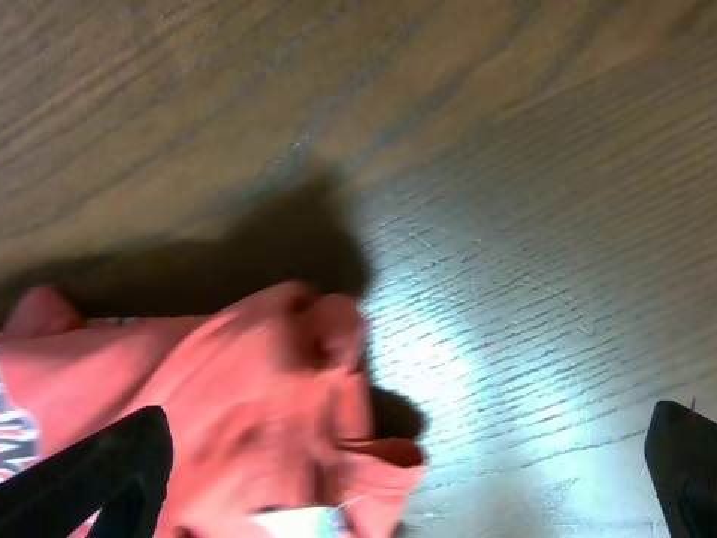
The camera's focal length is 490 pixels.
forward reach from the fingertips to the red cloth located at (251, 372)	8.7 centimeters
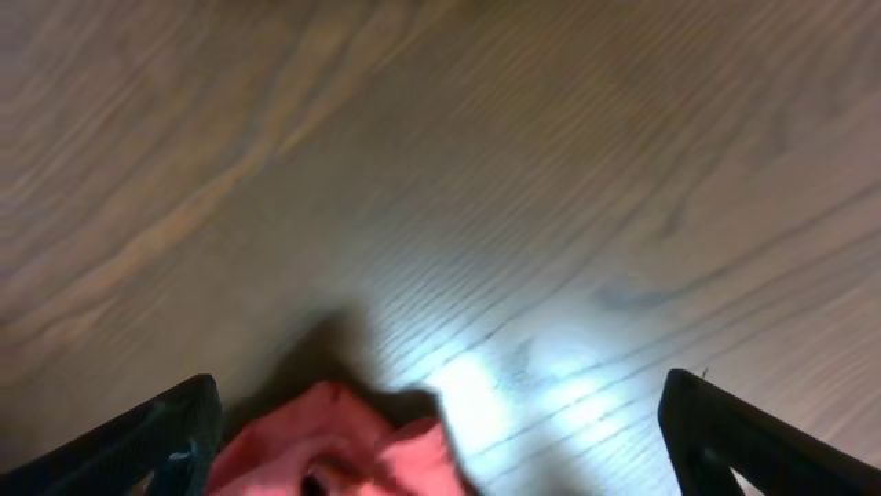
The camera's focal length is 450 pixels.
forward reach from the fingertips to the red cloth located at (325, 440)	12.3 centimeters
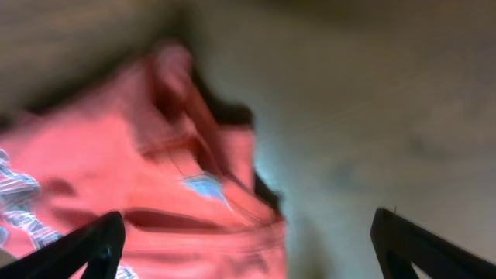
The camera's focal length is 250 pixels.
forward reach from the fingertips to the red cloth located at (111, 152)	9.1 centimeters
